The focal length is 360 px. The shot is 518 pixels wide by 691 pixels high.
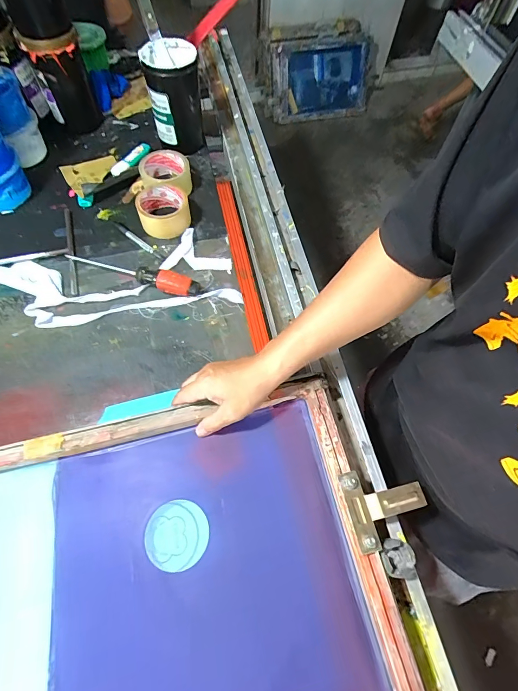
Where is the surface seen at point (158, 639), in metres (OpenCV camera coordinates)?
(-0.108, 0.317, 0.388)

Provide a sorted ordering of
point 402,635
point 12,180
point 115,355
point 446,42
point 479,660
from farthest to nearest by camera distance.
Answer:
1. point 446,42
2. point 479,660
3. point 12,180
4. point 115,355
5. point 402,635

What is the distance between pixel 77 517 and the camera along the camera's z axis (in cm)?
43.6

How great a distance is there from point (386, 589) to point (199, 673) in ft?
0.707

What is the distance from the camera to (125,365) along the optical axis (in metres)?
0.533

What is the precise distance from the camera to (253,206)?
0.697 meters

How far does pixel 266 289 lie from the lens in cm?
61.1

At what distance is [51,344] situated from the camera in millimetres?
552

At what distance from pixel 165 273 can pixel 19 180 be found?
33.9 cm

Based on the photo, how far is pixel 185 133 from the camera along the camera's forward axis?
2.593 feet

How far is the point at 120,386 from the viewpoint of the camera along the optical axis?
0.518 metres

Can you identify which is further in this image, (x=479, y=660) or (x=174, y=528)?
(x=479, y=660)

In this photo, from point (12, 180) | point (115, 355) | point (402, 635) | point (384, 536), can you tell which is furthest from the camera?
point (12, 180)

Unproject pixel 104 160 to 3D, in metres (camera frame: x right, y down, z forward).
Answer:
(-0.306, -0.365, 0.712)

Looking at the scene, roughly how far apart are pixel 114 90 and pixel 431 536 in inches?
39.26

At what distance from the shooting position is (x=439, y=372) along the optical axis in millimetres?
379

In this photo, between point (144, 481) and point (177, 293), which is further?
point (177, 293)

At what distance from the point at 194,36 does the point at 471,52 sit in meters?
0.829

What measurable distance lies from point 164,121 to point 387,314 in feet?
1.920

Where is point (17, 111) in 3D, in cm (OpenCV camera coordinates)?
(-43.0, -41.7, 64.1)

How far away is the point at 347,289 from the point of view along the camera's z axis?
0.409 metres

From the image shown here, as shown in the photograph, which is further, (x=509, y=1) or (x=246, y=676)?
(x=509, y=1)

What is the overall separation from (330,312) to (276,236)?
0.893 ft
